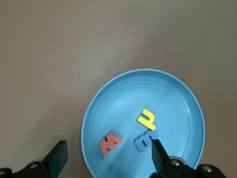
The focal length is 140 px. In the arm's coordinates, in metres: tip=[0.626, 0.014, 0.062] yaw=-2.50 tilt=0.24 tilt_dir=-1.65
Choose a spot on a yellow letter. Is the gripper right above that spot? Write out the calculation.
Yellow letter: at (149, 120)
Going straight down, the gripper lands at: (105, 129)
Gap right in the picture ≈ 0.070 m
Gap up in the picture ≈ 0.014 m
Picture right, in the arm's axes = (cos(yaw), sin(yaw)) = (cos(-2.50), sin(-2.50)) = (-0.801, -0.598)
Picture up, in the arm's axes = (-sin(yaw), cos(yaw)) = (0.598, -0.801)
Move = gap right · picture right + gap up · picture up = 0.070 · (-0.801, -0.598) + 0.014 · (0.598, -0.801) = (-0.048, -0.053) m
New position = tip + move = (0.626, 0.014) + (-0.048, -0.053) = (0.578, -0.039) m
Length of the move = √((-0.048)² + (-0.053)²) = 0.072 m
Lined up (within 0.02 m)? 0.072 ≥ 0.02, so no
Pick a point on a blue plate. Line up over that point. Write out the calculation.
Blue plate: at (173, 96)
Going straight down, the gripper lands at: (105, 129)
Gap right in the picture ≈ 0.116 m
Gap up in the picture ≈ 0.052 m
Picture right, in the arm's axes = (cos(yaw), sin(yaw)) = (cos(-2.50), sin(-2.50)) = (-0.801, -0.598)
Picture up, in the arm's axes = (-sin(yaw), cos(yaw)) = (0.598, -0.801)
Move = gap right · picture right + gap up · picture up = 0.116 · (-0.801, -0.598) + 0.052 · (0.598, -0.801) = (-0.062, -0.111) m
New position = tip + move = (0.626, 0.014) + (-0.062, -0.111) = (0.564, -0.097) m
Length of the move = √((-0.062)² + (-0.111)²) = 0.127 m
Lined up before the move (within 0.02 m)? 0.127 ≥ 0.02, so no
